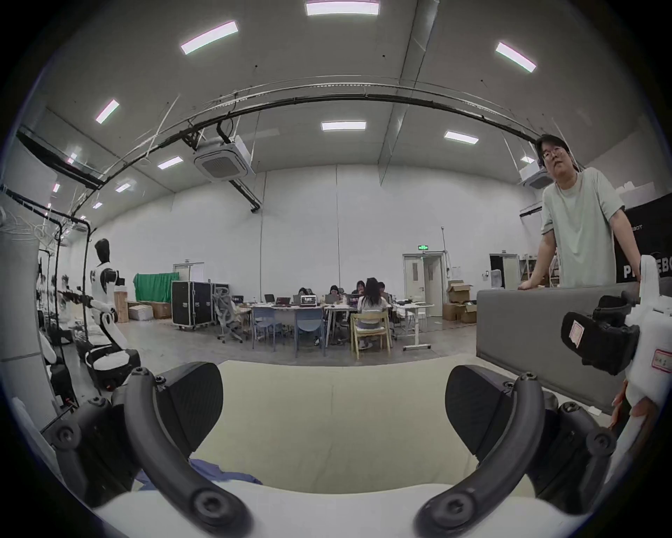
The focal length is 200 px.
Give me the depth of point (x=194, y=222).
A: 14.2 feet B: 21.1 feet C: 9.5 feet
B: 21.1 feet

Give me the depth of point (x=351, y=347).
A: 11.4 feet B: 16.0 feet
A: 11.4 feet

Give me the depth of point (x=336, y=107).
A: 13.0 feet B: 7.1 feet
A: 13.0 feet

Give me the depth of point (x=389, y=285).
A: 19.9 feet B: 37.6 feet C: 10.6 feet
A: 19.9 feet

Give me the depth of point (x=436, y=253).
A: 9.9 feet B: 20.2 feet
B: 20.2 feet

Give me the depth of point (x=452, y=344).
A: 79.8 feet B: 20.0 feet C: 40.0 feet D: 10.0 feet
D: 10.0 feet

